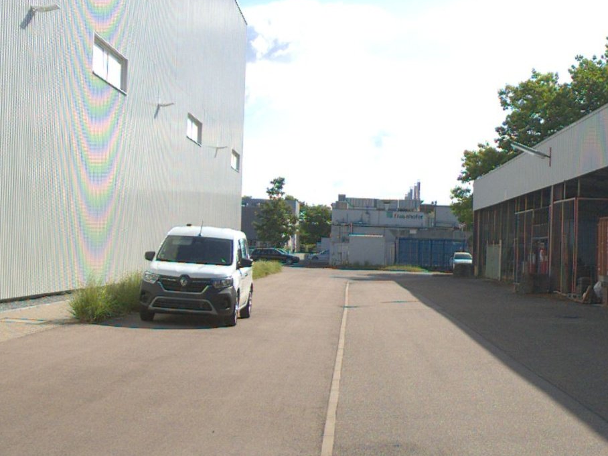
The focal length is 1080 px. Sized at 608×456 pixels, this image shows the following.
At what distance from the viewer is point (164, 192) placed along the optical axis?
39.9 metres

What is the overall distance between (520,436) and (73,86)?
20232 millimetres

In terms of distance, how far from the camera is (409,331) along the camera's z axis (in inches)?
810

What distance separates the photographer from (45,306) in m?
23.0

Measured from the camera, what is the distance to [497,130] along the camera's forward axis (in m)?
70.5

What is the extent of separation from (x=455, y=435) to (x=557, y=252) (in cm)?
3150

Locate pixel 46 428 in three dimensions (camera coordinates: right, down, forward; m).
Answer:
(-2.12, 1.57, 9.08)

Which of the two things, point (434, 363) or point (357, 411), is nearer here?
point (357, 411)

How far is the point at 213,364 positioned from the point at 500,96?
65565 millimetres

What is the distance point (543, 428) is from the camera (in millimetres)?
9308

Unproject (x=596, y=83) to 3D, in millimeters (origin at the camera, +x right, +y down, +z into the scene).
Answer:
(19791, -9347, 72298)

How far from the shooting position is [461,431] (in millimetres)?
9368

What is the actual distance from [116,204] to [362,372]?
19115 millimetres

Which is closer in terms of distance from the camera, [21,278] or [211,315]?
[211,315]

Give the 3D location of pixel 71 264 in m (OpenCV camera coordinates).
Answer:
(-5.75, 0.87, 27.34)

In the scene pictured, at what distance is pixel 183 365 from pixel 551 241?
27.8 m

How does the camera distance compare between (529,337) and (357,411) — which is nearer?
(357,411)

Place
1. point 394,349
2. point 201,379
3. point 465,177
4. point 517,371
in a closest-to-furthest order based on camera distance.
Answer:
point 201,379
point 517,371
point 394,349
point 465,177

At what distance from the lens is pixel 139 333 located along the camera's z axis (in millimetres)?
18044

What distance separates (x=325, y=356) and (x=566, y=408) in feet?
19.4

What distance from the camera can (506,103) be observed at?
76318 millimetres

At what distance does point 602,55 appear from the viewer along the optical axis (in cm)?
7571

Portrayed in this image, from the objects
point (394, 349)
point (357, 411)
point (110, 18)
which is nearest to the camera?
point (357, 411)
